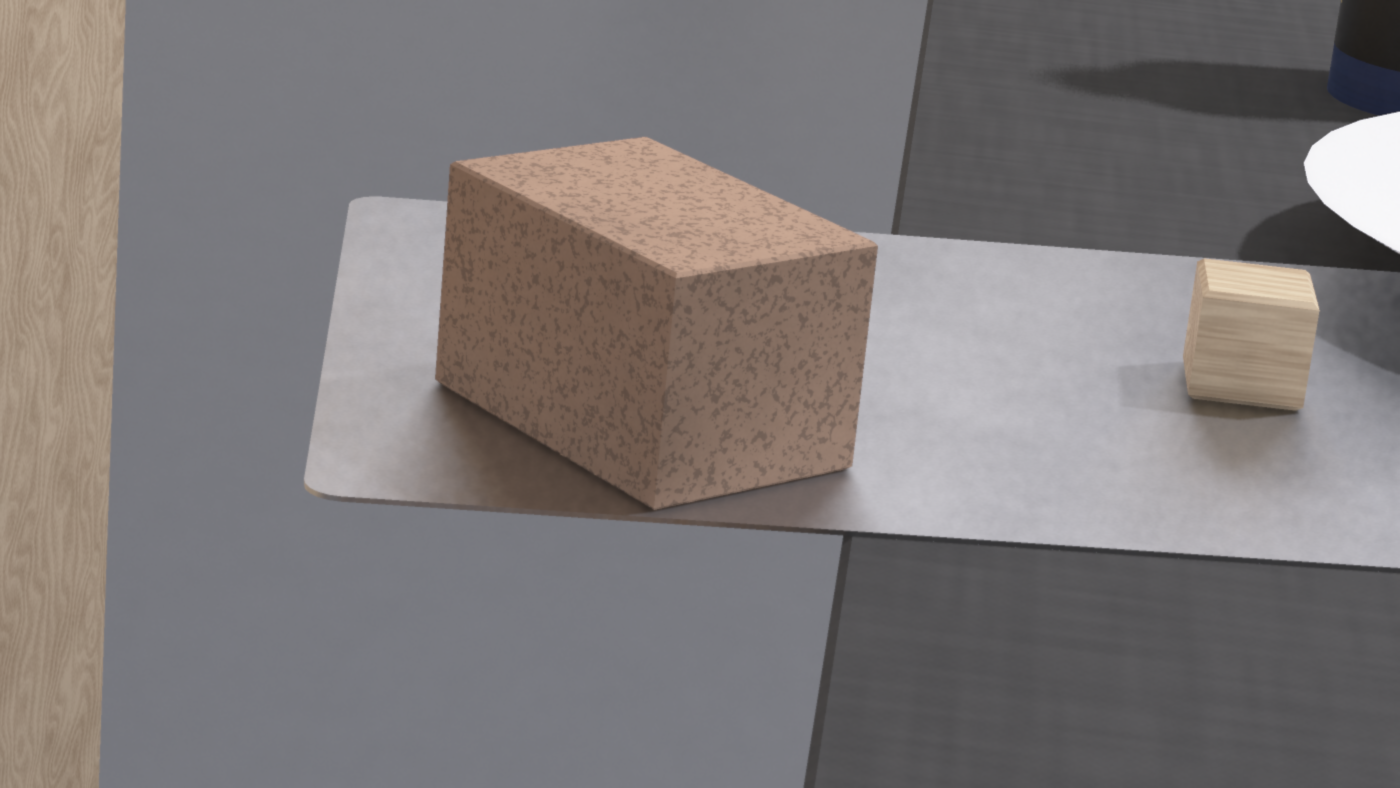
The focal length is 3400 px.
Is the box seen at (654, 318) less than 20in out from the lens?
No.

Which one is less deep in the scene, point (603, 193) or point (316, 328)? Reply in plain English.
The closer one is point (603, 193).

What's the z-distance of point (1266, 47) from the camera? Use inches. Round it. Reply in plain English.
That's 44in.

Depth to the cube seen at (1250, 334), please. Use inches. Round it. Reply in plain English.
I'd estimate 31in.

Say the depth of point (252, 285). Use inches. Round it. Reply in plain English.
Point (252, 285) sits about 116in away.

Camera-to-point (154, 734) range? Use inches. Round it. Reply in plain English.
It's 84in away.

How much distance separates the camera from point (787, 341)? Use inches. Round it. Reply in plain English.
Point (787, 341) sits about 28in away.

